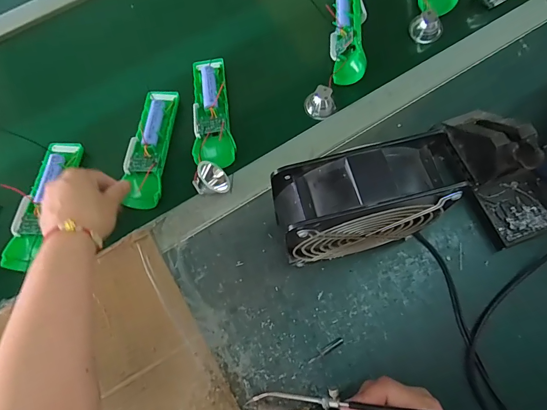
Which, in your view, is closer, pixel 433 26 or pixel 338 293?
pixel 338 293

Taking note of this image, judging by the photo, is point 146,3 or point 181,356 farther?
point 146,3

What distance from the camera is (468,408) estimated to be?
338mm

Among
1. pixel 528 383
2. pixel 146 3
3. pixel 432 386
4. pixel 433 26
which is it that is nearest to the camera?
pixel 432 386

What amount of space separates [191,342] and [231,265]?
0.088 metres

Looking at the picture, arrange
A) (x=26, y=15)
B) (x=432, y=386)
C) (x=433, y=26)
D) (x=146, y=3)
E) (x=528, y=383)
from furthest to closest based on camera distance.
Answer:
(x=146, y=3) → (x=26, y=15) → (x=433, y=26) → (x=528, y=383) → (x=432, y=386)

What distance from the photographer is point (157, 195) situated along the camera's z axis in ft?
1.359

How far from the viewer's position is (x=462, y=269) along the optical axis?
388mm

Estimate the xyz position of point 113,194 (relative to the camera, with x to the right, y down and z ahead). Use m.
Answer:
(-0.172, -0.012, 0.388)

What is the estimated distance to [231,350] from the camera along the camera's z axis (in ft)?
1.219

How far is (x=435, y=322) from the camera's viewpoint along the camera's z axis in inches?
14.66

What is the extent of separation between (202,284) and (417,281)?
233mm

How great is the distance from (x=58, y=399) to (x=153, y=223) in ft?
0.715

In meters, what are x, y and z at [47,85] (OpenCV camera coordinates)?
(-0.491, -0.258, 0.784)

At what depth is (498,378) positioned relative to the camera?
406 mm

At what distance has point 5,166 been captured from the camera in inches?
30.94

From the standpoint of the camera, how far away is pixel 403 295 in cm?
38.4

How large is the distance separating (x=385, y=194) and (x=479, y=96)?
337 millimetres

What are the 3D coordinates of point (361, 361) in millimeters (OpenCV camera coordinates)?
(88, 157, 363)

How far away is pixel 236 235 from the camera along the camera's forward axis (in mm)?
413

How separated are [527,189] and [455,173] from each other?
0.252 ft

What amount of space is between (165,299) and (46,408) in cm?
16.9
